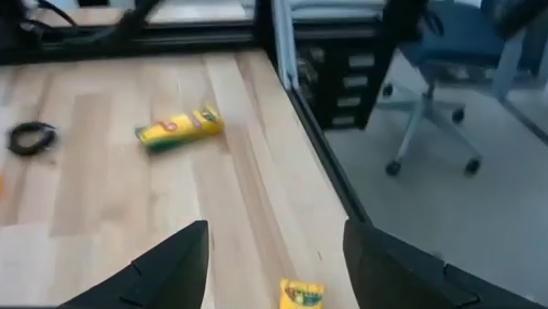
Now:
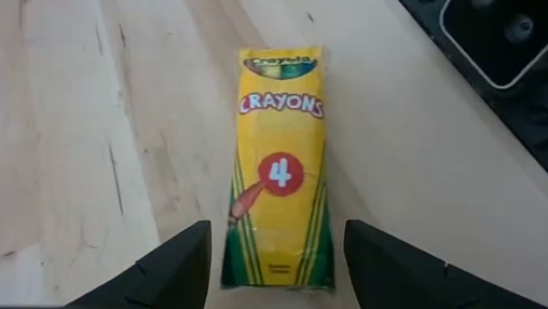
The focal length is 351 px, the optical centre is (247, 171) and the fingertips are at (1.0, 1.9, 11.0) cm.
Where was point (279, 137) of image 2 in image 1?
out of view
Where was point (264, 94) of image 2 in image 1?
out of view
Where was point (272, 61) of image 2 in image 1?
[299, 292]
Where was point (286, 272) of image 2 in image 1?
out of view
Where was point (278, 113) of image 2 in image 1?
out of view
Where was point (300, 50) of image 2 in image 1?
[313, 286]
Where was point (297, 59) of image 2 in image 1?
[311, 294]
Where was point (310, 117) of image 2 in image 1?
out of view
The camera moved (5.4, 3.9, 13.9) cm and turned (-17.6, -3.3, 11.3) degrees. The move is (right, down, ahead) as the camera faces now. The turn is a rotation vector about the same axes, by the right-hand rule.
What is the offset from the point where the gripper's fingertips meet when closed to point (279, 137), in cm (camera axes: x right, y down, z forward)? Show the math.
Same point in image 1: out of view, so can't triangulate
Estimated depth ≈ 11.2 cm
Right of the camera = (x - centre x) · depth / focal length = (279 - 247) · 11.2 / 351 = 1.0 cm
Down from the camera = (y - centre y) · depth / focal length = (137 - 171) · 11.2 / 351 = -1.1 cm
Offset = (right, down, depth) - fingertips = (1.0, -1.1, 11.2) - (1.0, 1.9, 11.0) = (0.0, -3.0, 0.2) cm
Would closing now pinch that exact spot? no
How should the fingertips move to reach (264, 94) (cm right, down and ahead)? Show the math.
Same point in image 1: out of view, so can't triangulate
Estimated depth ≈ 12.2 cm
Right of the camera = (x - centre x) · depth / focal length = (264 - 247) · 12.2 / 351 = 0.6 cm
Down from the camera = (y - centre y) · depth / focal length = (94 - 171) · 12.2 / 351 = -2.7 cm
Offset = (right, down, depth) - fingertips = (0.6, -2.7, 12.2) - (1.0, 1.9, 11.0) = (-0.4, -4.6, 1.2) cm
Would closing now pinch that exact spot? no
